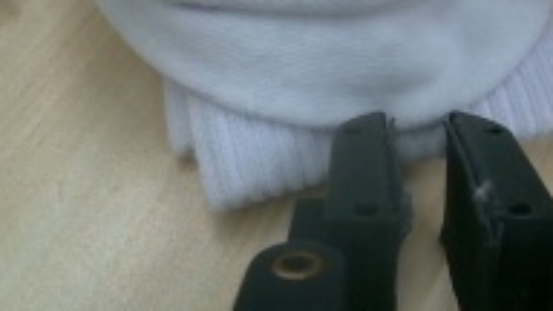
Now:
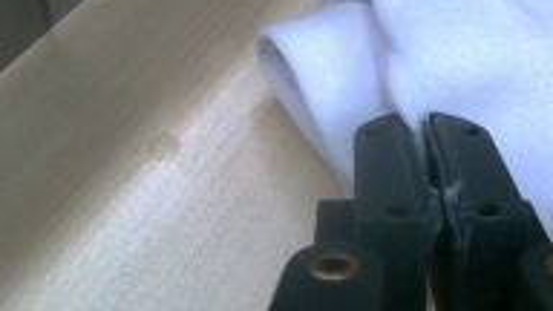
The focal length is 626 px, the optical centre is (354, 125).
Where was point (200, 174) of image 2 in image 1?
[45, 40]
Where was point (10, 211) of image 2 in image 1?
out of view
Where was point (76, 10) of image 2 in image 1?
out of view
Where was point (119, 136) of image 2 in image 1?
out of view
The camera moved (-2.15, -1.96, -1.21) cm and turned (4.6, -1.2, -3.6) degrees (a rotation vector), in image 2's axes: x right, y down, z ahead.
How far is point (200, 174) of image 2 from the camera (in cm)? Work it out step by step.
Same point in image 1: (45, 40)
Lens distortion: small
Without the rotation = (45, 40) rotated by (-4.6, 1.2, 3.6) degrees = (68, 73)
Shift in x = 68 - 200 = -132 px
Pixels from centre = 68 - 354 = -286 px
Depth = (focal length · move right - pixels from centre · move ahead) / shift = (626 · (-2.15) - (-286) · (-1.21)) / (-132) = (-1345.9 - 346.06) / (-132) = -1691.96 / (-132) = 12.8 cm
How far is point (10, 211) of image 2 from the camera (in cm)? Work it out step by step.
Same point in image 1: out of view, so can't triangulate
Depth ≈ 11.5 cm
